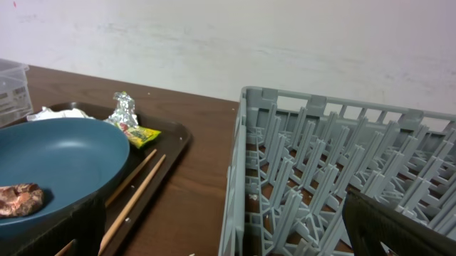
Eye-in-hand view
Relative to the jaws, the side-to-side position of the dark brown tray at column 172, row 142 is 0.101 m left.
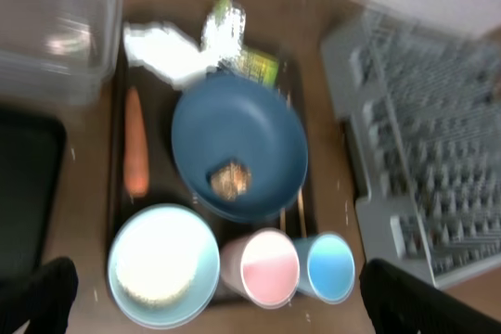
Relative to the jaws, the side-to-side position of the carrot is 0.102 m left.
